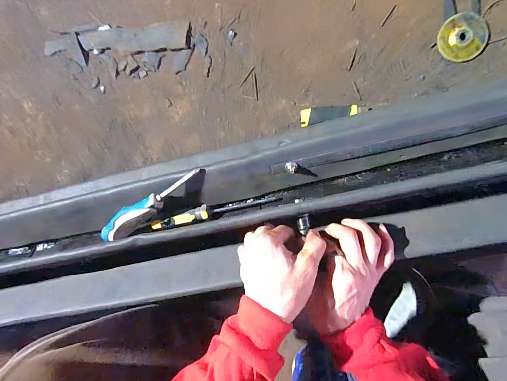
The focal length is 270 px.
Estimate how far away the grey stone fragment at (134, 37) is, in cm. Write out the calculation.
Opposite edges: (79, 41), (189, 33)
Real span ≈ 26.4 cm
Span in the image = √((189 - 79)² + (41 - 33)²) = 110 px
Distance from the camera = focal length · real span / span in the image = 270 · 26.4 / 110 = 64.8 cm
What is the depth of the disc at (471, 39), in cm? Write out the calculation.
Opposite edges: (436, 37), (488, 37)
Real span ≈ 10.9 cm
Span in the image = 488 - 436 = 52 px
Distance from the camera = focal length · real span / span in the image = 270 · 10.9 / 52 = 56.6 cm
